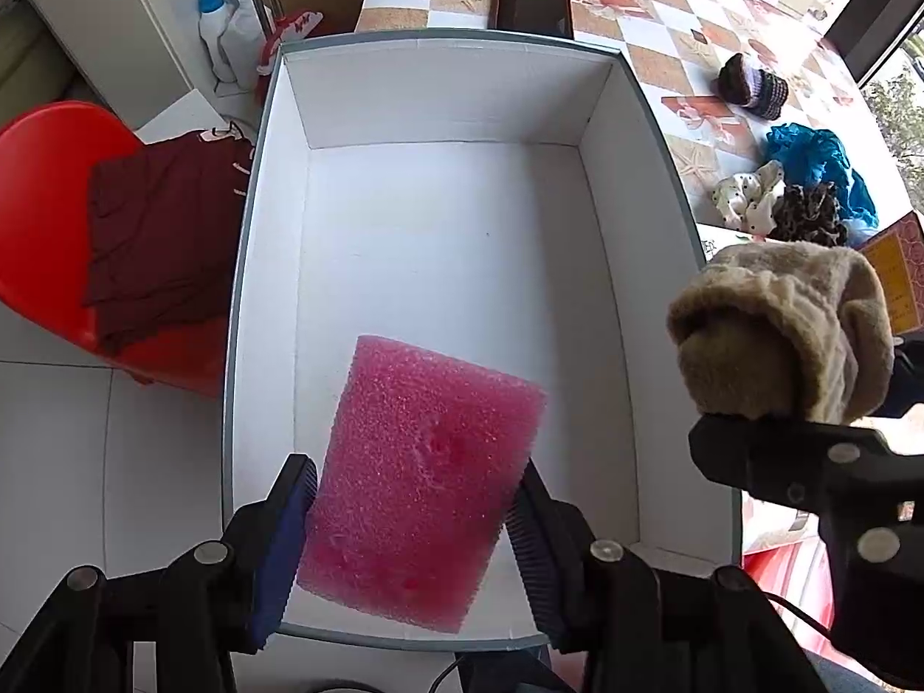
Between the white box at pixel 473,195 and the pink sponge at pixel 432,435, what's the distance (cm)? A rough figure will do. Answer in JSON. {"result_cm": 23}
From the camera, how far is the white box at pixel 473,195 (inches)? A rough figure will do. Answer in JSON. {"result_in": 11}
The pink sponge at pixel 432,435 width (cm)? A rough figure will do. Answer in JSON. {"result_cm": 4}
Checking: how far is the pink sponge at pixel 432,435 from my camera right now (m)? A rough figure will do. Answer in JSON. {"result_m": 0.10}
